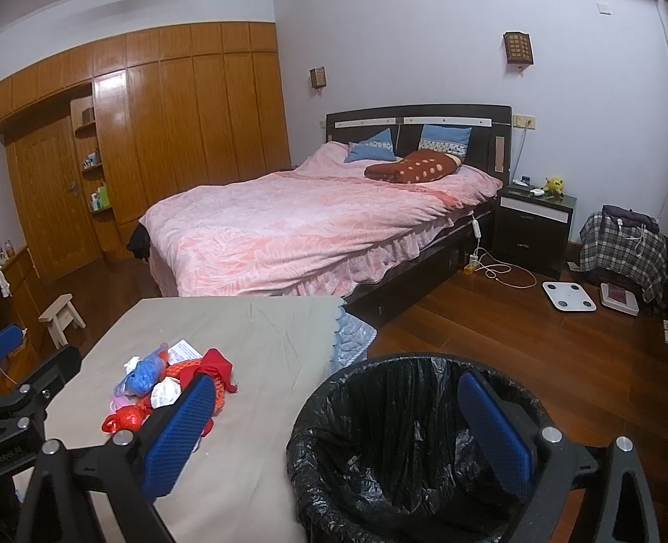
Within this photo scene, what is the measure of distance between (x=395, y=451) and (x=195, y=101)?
3620 millimetres

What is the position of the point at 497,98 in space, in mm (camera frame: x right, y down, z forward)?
(1156, -1262, 1658)

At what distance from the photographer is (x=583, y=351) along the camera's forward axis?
959 mm

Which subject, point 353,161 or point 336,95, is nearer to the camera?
point 353,161

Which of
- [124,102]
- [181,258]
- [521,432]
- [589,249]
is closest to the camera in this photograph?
[521,432]

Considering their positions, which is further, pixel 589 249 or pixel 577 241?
pixel 577 241

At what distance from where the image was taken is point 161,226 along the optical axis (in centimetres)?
130.1

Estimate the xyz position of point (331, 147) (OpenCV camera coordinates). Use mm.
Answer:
(-23, -1203, 2731)

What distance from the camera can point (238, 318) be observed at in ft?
2.013

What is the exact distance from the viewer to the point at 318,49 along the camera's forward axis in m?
2.696

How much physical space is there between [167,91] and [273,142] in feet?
5.088

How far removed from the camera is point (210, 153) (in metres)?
3.093

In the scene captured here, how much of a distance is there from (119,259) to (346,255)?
3.001 meters

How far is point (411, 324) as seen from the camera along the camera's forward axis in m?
1.325

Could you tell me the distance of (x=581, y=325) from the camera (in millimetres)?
1098

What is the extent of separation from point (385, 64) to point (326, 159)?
3.550 feet

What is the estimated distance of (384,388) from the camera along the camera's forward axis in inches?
17.34
